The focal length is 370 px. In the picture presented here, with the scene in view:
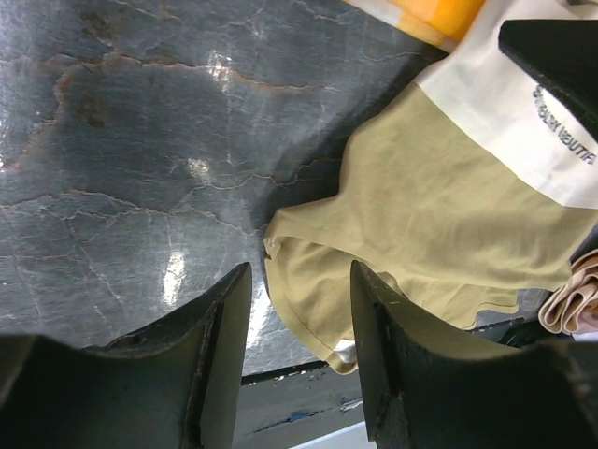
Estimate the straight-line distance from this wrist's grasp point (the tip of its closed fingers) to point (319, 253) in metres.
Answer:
0.045

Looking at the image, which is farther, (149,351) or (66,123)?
(66,123)

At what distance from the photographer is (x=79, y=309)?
0.153 metres

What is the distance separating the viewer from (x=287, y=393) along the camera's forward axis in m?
0.279

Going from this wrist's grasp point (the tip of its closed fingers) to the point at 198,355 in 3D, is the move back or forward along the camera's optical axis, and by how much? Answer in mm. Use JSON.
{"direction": "back", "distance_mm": 74}

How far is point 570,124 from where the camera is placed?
0.247m

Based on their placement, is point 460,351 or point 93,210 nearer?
point 460,351

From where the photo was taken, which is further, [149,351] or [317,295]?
[317,295]

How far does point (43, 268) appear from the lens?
0.135m

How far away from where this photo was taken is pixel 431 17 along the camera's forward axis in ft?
0.447

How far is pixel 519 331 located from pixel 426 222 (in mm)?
343

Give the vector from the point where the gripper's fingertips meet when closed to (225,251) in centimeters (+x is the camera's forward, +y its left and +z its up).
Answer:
(2.2, 3.5, 0.7)

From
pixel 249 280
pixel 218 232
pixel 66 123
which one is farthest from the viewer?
pixel 218 232

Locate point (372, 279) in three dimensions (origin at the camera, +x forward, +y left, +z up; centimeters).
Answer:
(12.3, -2.3, -1.8)

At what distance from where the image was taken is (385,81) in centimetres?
15.7

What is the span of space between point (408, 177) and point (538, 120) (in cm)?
10.2

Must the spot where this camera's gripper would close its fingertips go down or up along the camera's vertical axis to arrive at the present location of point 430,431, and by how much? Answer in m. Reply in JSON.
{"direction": "down", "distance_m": 0.017}

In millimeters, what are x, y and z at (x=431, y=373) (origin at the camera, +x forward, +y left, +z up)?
(55, -19, -22)

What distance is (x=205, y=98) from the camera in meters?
0.127

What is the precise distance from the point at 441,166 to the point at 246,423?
0.228 m

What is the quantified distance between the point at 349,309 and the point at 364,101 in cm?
13.0

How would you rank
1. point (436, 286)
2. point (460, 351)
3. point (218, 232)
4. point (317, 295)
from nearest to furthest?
point (460, 351)
point (218, 232)
point (317, 295)
point (436, 286)

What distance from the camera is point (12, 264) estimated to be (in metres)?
0.129

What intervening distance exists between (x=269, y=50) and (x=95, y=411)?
4.68 inches

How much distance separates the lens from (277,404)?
281mm

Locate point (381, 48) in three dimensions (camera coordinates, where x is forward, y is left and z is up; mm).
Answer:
(147, -31, 72)

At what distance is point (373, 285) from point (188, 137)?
0.273 feet
